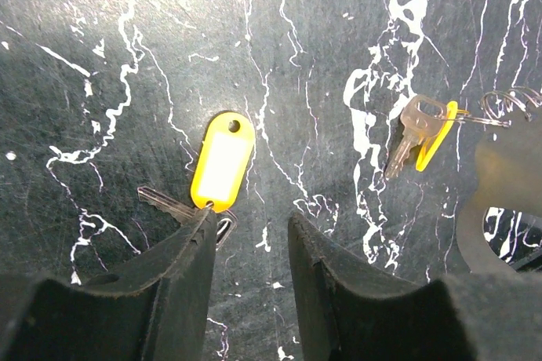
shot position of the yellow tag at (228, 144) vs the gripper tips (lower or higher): higher
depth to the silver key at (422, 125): 19.8 cm
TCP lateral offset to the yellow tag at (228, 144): 1.0 cm to the left
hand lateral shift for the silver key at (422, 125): 10.0 cm to the right
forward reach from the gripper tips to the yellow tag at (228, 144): 2.7 cm
